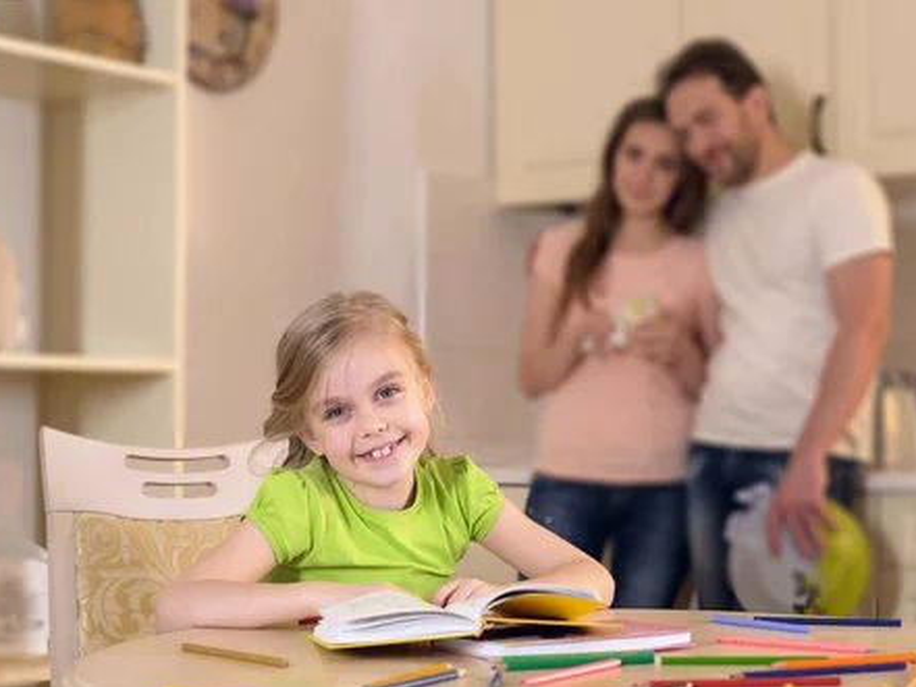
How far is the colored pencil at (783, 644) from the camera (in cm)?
143.6
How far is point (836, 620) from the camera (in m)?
1.652
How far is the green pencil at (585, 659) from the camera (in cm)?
133.7
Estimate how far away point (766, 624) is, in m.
1.593
